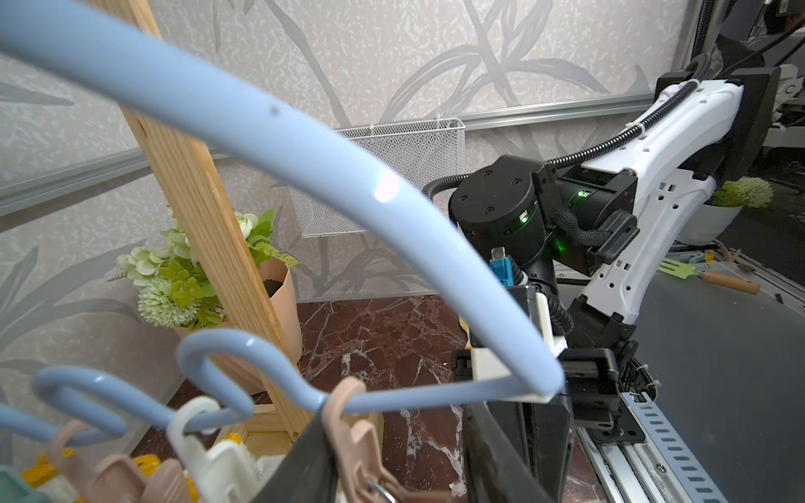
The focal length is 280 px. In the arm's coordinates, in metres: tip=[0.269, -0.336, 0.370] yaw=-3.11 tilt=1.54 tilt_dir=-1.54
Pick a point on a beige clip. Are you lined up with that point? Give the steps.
Beige clip: pixel (350, 451)
Spot straight below the gripper: (401, 409)
Offset right in the image ≈ -0.014 m
Offset up in the image ≈ -0.015 m
Image right, in the arm's axes = (cos(yaw), sin(yaw)) = (cos(-3.11), sin(-3.11)) = (-1.000, -0.032)
Image up, in the arm's axes = (-sin(yaw), cos(yaw)) = (0.032, -1.000)
Move = offset right × image right + offset up × image up = -0.014 × (-1.000, -0.032) + (-0.015) × (0.032, -1.000) = (0.014, 0.015) m
Target = tip + move = (0.269, -0.336) + (0.014, 0.015) = (0.283, -0.321) m
Distance to move = √(0.014² + 0.015²) = 0.021 m
Lined up (within 0.02 m)? 0.021 ≥ 0.02, so no
